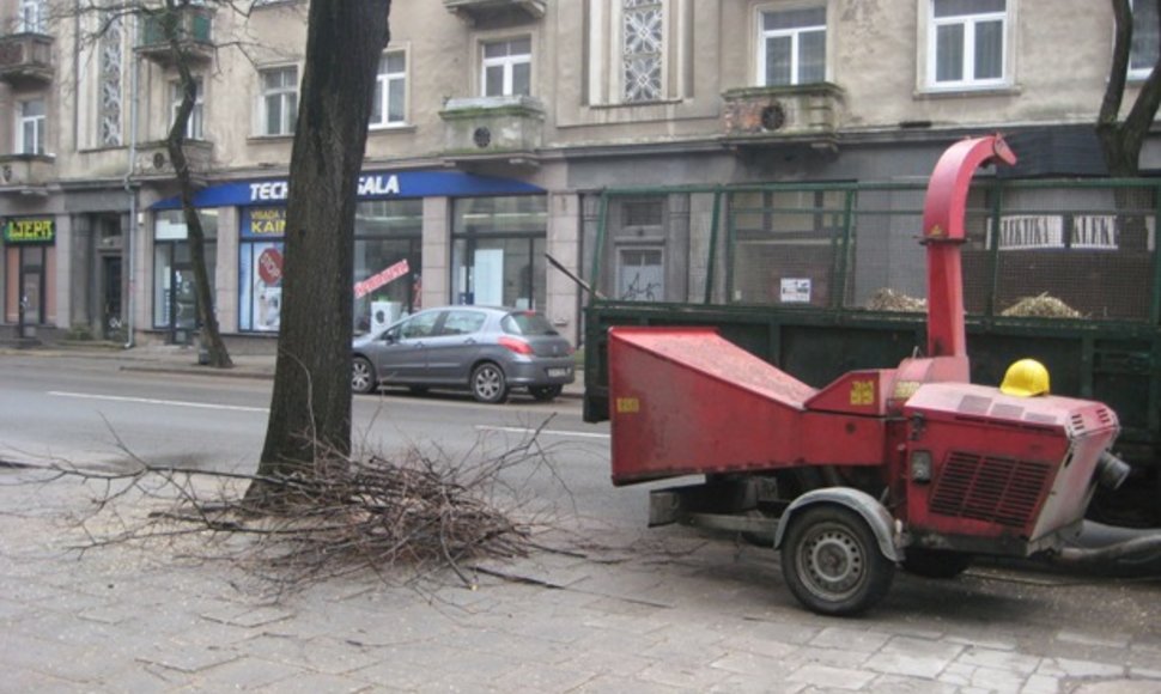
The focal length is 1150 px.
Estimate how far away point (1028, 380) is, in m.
5.898
